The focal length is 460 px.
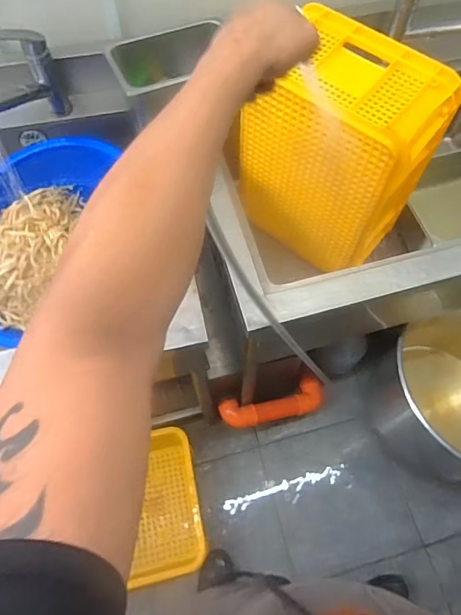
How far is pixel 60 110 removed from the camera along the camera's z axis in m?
1.003

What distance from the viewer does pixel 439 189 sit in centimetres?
130.5

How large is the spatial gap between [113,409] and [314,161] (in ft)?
2.389

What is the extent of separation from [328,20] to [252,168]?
1.060 feet

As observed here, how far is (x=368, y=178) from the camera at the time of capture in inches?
31.52

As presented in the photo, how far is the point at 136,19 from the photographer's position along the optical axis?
96.3 centimetres

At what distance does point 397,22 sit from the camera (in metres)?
0.981

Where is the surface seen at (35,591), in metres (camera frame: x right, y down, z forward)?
(-0.072, 0.105, 0.185)

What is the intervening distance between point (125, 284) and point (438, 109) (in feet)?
2.317

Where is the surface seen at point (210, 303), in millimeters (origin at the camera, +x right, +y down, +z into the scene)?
(-55, -17, 1310)

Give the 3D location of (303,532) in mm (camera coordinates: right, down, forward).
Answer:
(219, 657, 1419)

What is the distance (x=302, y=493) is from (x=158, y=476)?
0.445 metres

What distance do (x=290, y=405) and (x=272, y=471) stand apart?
0.231 meters

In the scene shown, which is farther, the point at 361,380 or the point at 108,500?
the point at 361,380

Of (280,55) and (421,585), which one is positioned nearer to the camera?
(280,55)

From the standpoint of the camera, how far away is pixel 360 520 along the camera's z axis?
1.431m

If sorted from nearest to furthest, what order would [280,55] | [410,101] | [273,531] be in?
[280,55]
[410,101]
[273,531]

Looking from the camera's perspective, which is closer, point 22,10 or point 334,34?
point 334,34

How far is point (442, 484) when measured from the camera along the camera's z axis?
1.445m

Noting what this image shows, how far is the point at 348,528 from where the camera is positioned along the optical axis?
1428 millimetres

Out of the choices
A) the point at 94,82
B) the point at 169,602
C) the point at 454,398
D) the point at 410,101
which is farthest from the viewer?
the point at 454,398

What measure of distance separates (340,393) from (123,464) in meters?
1.389

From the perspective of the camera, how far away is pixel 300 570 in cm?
138.2
